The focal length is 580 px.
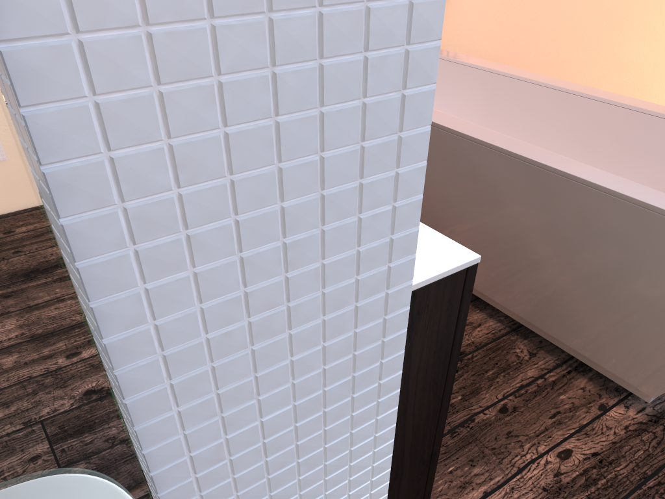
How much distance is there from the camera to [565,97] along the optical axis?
2266mm

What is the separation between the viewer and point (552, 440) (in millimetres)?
1655

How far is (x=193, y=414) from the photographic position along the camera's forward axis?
0.91 feet

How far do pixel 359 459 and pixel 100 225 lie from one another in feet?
0.90

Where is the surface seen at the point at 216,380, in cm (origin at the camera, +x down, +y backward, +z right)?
(5, -27, -5)

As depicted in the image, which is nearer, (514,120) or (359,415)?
(359,415)

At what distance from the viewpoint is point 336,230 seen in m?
0.26

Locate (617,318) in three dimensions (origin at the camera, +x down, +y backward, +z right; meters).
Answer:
(0.13, -1.62, 0.80)

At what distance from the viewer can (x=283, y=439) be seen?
13.1 inches

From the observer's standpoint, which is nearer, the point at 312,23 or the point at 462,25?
the point at 312,23

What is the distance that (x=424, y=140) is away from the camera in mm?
266

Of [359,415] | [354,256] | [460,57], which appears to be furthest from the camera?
[460,57]

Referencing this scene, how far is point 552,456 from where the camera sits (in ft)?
5.28

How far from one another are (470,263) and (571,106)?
1.74 metres

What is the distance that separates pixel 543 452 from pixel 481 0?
3693 millimetres

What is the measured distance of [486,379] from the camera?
185cm

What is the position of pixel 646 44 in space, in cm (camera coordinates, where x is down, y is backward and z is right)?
(-135, -342, 186)

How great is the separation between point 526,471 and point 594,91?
148cm

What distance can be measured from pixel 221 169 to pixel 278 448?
19 centimetres

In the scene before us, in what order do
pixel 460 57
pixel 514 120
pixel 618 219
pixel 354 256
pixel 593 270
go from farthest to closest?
pixel 460 57 > pixel 514 120 > pixel 593 270 > pixel 618 219 > pixel 354 256

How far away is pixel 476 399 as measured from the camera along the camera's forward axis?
178cm

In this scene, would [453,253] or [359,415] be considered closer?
[359,415]

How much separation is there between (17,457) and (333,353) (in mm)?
158
